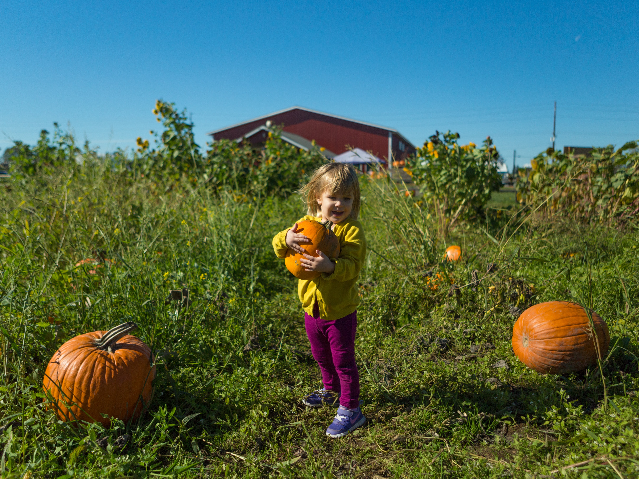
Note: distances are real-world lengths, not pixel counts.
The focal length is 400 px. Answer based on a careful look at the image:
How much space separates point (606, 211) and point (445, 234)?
2.00m

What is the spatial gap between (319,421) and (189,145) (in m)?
6.58

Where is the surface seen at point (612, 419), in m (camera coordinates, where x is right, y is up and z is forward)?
(1.36, -0.84, 1.88)

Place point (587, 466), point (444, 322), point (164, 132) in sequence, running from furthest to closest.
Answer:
point (164, 132) → point (444, 322) → point (587, 466)

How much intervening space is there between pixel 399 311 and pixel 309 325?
1.36 m

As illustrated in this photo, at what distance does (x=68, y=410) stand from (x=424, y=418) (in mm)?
1840

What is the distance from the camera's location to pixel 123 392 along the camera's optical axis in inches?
82.2

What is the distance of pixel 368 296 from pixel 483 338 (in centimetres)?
105

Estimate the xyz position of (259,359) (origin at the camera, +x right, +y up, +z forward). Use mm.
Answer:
(-420, -842, 2837)

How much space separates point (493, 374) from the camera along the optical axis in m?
2.62

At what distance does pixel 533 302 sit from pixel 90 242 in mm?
3840

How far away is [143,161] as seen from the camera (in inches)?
314

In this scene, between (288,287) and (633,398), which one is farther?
(288,287)

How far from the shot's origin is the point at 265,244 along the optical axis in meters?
5.05

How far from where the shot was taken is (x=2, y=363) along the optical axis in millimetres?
2136

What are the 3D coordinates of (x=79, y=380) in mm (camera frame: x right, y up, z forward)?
(-1209, -711, 2037)

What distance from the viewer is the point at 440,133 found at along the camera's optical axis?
5638 mm

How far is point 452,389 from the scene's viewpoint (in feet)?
8.08

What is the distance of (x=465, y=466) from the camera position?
181 cm

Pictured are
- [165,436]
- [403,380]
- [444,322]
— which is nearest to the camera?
[165,436]

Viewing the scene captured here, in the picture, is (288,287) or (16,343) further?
(288,287)

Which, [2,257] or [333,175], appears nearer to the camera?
[333,175]

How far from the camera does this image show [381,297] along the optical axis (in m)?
3.47
